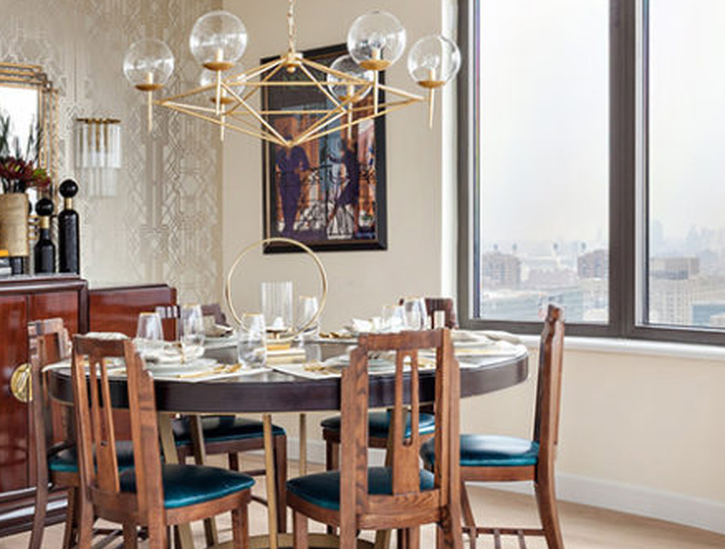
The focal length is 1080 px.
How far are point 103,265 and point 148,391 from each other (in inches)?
115

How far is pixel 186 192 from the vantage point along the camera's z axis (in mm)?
6126

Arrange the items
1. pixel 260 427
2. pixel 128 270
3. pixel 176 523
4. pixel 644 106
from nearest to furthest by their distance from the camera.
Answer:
pixel 176 523
pixel 260 427
pixel 644 106
pixel 128 270

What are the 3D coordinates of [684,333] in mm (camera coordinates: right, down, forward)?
(1342, 244, 4689)

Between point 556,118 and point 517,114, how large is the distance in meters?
0.22

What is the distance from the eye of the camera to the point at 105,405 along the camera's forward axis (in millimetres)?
2973

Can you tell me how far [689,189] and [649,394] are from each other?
2.89 feet

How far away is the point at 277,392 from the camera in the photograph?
2.88 m

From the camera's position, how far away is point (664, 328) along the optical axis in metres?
4.77

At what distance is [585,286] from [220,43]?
2.37 meters

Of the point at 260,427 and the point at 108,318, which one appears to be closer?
the point at 260,427

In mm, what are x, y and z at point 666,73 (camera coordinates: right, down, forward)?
(1297, -866, 4763)

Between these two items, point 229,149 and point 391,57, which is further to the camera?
point 229,149

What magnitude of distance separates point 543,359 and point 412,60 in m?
1.09

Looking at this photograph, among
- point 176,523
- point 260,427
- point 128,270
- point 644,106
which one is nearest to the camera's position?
point 176,523

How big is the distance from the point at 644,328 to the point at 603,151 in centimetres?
82

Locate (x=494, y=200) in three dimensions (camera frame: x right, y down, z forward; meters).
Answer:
(0.64, -0.36, 5.40)

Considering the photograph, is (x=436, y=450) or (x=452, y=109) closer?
(x=436, y=450)

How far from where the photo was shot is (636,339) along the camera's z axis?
4.86 metres

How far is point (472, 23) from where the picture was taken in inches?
213

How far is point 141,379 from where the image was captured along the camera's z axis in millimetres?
2887

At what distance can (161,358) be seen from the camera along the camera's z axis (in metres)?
3.24

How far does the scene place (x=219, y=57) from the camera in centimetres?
335
